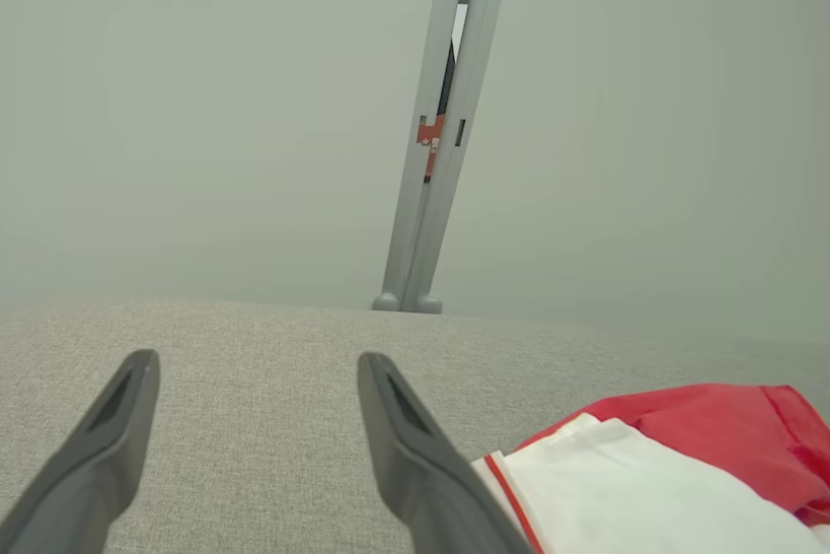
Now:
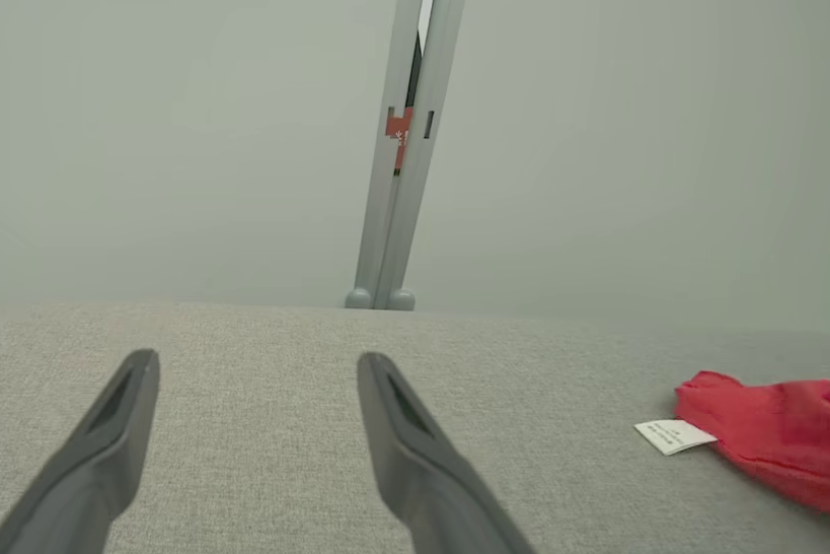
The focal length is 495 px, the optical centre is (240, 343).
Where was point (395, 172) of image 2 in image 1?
[425, 180]
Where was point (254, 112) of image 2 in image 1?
[289, 118]
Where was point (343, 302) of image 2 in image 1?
[370, 305]
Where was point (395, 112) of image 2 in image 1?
[427, 120]
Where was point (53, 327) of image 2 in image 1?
[97, 320]
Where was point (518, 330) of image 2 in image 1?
[548, 334]
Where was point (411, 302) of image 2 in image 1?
[439, 307]
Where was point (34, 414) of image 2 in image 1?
[85, 400]
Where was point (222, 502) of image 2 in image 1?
[264, 485]
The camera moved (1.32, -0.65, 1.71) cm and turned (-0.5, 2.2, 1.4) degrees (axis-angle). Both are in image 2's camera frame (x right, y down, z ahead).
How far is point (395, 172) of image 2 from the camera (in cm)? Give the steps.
Match in image 1: (425, 180)
Lens distortion: small
Without the rotation = (425, 180) rotated by (0.5, -2.2, -1.4) degrees = (400, 173)
Parallax in x = 400 - 395 = 5 px, too small to triangulate
Depth: about 69.2 cm
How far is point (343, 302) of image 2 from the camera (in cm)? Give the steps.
Match in image 1: (370, 305)
Lens distortion: small
Without the rotation = (370, 305) rotated by (0.5, -2.2, -1.4) degrees = (349, 298)
Parallax in x = 349 - 343 = 6 px, too small to triangulate
Depth: about 78.4 cm
